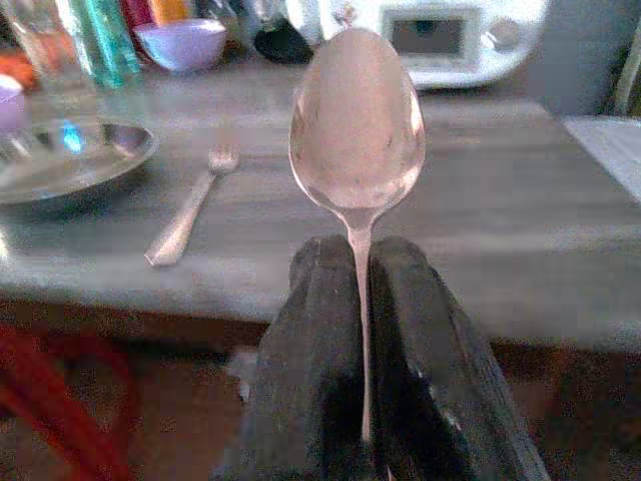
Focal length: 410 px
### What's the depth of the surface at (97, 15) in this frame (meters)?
Around 0.562 m.

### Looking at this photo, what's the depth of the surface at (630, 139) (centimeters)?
Around 40.2 cm.

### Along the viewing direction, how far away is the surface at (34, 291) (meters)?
Around 0.244 m.

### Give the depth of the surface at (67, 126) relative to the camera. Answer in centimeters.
Around 37.0 cm.

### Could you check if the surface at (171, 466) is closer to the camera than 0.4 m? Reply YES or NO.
NO.

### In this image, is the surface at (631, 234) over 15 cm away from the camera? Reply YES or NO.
YES.

